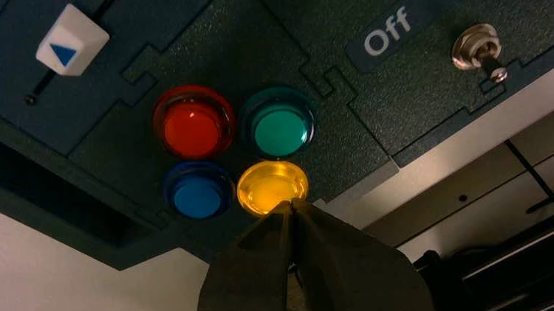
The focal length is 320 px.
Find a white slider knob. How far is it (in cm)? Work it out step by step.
Location: (72, 39)
Endpoints: (52, 69), (90, 19)
Size in pixels = sqrt((90 - 52)^2 + (69 - 19)^2) = 63 px
Real size ≈ 2.0 cm
Distance = focal length * real size / size in pixels = 320 * 2.0 / 63 = 10.2 cm
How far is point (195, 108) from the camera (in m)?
0.12
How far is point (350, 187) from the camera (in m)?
0.15
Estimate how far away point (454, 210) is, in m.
0.36
